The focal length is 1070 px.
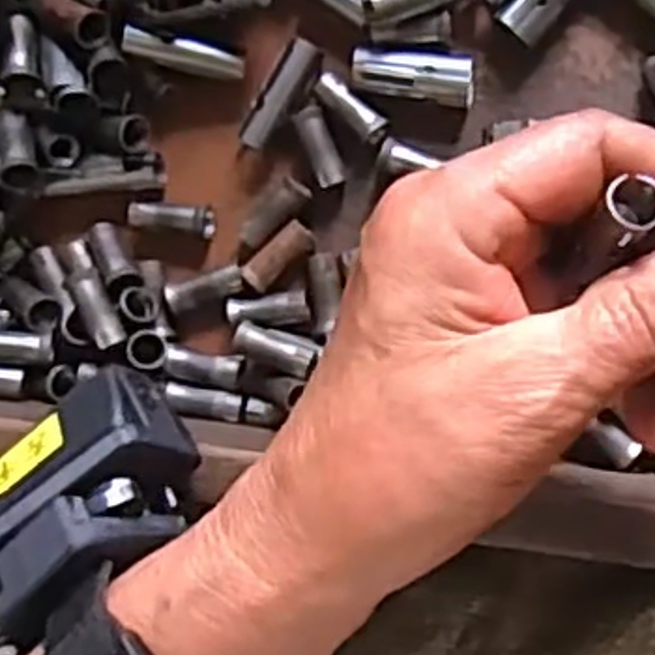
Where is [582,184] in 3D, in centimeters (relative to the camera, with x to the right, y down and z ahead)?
(5.4, -3.0, 21.8)

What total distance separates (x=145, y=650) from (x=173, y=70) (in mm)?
177

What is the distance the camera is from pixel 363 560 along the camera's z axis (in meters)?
0.224

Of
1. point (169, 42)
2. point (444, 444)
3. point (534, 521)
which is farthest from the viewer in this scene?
point (169, 42)

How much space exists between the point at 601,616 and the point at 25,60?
9.63 inches

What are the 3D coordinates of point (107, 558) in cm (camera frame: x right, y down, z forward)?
(-4.9, 5.3, 26.0)

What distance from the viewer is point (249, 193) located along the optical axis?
13.73 inches

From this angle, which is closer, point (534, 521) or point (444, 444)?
point (444, 444)

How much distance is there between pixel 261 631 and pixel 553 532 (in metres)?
0.084

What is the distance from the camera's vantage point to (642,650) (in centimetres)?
33.1

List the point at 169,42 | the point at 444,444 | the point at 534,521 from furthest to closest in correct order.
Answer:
the point at 169,42 → the point at 534,521 → the point at 444,444

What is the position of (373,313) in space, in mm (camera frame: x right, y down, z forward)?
(10, -3, 219)

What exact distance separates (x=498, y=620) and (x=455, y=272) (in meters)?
0.160

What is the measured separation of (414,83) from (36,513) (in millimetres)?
161

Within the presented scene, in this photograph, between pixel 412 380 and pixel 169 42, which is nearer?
pixel 412 380

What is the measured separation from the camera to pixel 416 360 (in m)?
0.216

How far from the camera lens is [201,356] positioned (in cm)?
34.4

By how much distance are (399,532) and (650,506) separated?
9.0 centimetres

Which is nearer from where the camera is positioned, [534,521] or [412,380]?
[412,380]

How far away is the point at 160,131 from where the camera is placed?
0.349 metres

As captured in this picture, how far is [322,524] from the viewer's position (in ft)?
0.731

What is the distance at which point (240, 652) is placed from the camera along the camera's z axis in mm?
235

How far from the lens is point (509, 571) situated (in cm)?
34.0
